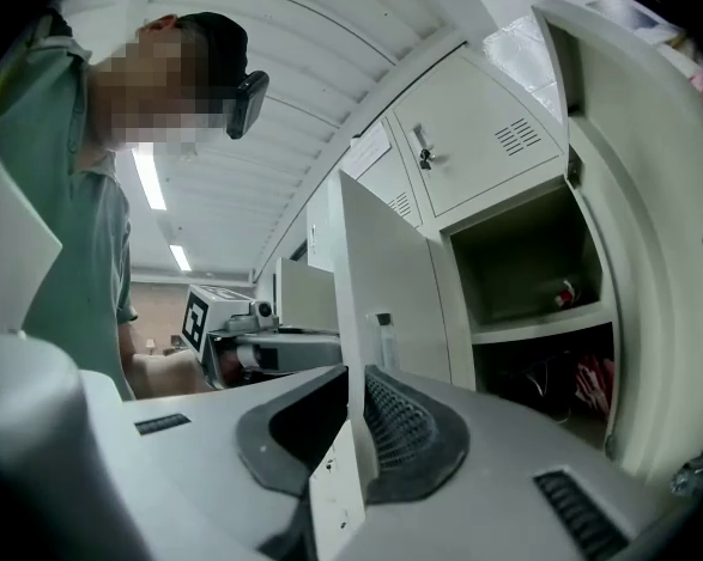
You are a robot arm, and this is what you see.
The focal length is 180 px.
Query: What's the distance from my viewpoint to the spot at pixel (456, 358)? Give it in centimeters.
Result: Approx. 27.4 centimeters.
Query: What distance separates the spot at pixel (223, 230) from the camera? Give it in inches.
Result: Approx. 100.7 inches.
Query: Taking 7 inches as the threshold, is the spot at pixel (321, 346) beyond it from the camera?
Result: No.
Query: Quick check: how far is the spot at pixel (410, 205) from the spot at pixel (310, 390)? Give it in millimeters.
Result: Approx. 401 millimeters.
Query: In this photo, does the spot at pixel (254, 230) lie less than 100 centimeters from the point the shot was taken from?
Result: No.
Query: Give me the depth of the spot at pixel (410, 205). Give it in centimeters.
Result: Approx. 37.5 centimeters.
